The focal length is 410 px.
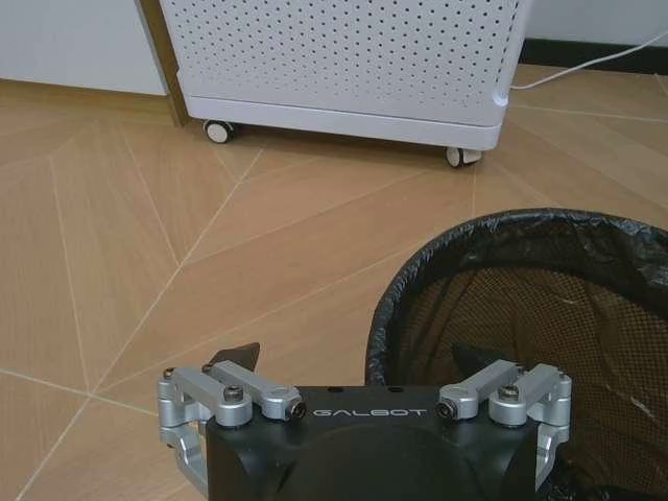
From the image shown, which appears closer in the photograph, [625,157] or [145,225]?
[145,225]

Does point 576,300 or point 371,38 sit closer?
point 576,300

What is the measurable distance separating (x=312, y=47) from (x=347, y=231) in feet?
0.929

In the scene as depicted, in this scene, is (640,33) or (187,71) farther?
(640,33)

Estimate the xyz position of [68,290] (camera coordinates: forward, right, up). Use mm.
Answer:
(567, -371, -49)

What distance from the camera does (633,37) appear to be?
93.8cm

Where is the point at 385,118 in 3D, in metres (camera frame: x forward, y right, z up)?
(0.668, 0.081, 0.223)

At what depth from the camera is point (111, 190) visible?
2.355ft

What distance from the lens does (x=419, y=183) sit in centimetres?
70.9

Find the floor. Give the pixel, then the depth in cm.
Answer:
(116, 231), 64.7 cm

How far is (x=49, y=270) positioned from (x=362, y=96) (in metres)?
0.539

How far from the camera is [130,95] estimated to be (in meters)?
0.857

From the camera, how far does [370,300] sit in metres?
0.547

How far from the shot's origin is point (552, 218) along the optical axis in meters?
0.263

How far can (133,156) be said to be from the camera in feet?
2.586

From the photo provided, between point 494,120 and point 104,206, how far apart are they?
0.648m

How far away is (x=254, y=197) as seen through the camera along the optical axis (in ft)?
2.278

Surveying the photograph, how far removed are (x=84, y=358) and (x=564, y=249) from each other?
525 mm
